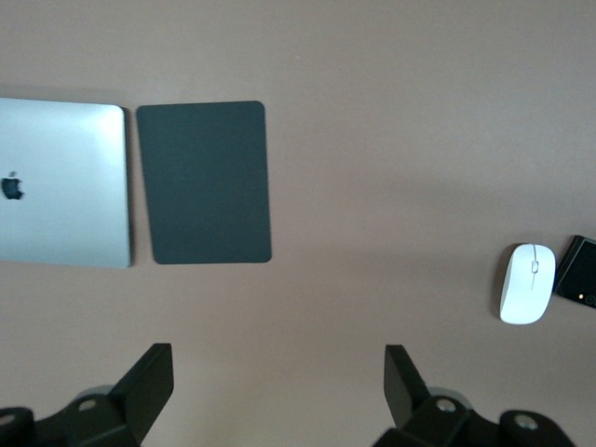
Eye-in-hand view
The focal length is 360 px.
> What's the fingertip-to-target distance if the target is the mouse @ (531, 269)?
42.6 centimeters
